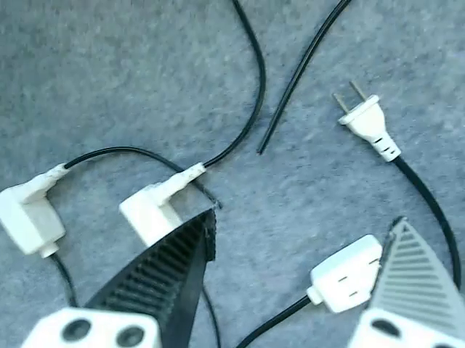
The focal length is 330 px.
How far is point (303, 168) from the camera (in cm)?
21.5
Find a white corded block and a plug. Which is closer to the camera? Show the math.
White corded block: pixel (30, 219), depth ≈ 23.3 cm
Plug: pixel (364, 119), depth ≈ 19.4 cm
Comparison: 19.4 < 23.3
Closer: plug
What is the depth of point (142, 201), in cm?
21.5
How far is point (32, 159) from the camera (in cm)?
24.9
